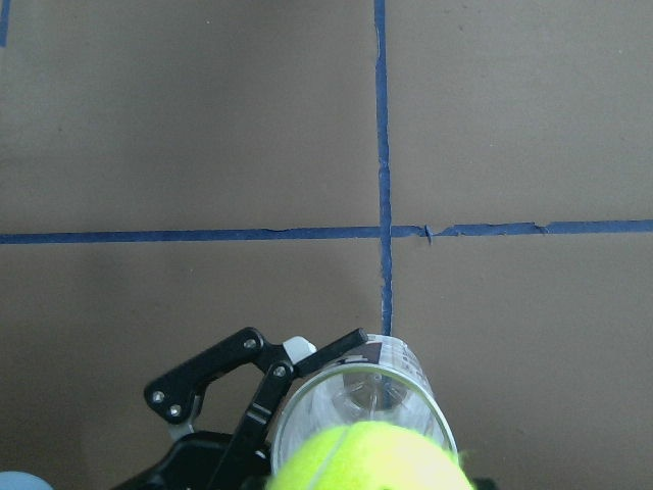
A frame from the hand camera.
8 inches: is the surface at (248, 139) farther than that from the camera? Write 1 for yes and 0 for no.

1

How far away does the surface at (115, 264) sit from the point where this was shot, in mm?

444 millimeters from the camera.

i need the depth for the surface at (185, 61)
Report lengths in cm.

It's 45.9 centimeters away.

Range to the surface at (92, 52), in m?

Somewhere near 0.475 meters.

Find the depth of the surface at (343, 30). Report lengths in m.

About 0.440 meters from the camera.

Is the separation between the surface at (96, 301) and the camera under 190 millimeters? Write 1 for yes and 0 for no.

0

